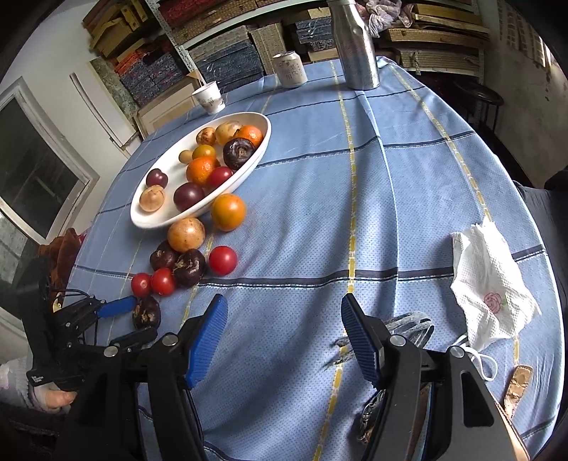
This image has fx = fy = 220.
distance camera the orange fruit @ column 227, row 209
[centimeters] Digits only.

20.9

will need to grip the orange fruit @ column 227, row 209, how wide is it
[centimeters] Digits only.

3.8

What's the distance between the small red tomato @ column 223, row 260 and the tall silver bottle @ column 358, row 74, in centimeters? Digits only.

39.7

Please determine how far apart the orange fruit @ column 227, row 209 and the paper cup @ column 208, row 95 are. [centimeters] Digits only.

43.6

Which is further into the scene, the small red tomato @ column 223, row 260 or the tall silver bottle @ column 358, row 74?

tall silver bottle

